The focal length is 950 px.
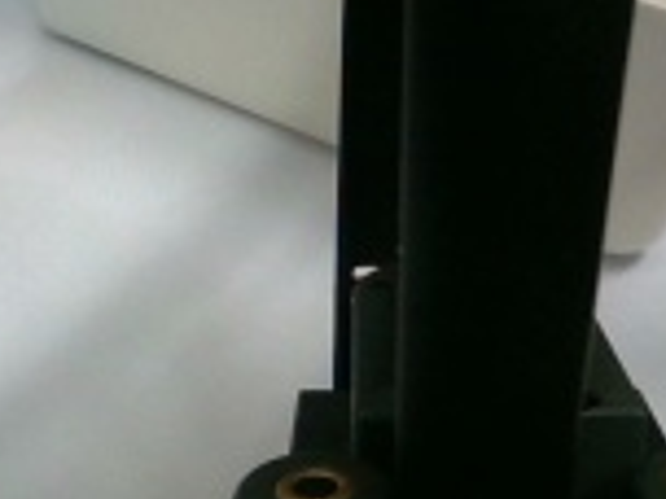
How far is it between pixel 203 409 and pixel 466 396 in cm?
20.6

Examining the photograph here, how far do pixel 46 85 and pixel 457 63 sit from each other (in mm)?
343

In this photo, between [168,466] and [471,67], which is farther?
[168,466]

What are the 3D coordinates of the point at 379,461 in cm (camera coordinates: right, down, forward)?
(0.4, 1.9, 8.2)

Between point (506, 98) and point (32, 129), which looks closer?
point (506, 98)

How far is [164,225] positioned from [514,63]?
0.893 ft

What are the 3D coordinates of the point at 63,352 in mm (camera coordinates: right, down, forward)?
(-77, 30, 274)

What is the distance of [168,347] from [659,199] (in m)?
0.164

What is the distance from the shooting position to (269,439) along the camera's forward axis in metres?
0.258

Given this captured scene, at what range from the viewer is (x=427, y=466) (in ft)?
0.225

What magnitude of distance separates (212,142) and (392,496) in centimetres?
29.4

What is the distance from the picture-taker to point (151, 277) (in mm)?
301

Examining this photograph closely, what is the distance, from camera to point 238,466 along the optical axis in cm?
25.0

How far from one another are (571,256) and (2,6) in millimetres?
403

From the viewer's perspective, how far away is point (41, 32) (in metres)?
0.406

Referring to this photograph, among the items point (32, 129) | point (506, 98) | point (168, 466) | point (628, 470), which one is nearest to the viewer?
point (506, 98)

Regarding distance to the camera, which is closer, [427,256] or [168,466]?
[427,256]

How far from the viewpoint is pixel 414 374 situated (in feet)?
0.221

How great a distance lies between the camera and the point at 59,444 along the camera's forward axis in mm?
251

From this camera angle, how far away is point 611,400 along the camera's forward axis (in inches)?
3.48

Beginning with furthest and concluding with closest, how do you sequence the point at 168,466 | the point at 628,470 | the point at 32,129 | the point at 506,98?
the point at 32,129, the point at 168,466, the point at 628,470, the point at 506,98

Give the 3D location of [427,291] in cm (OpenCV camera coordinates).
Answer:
(0.6, 0.3, 6.5)

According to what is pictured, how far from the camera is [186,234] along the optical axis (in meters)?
0.319
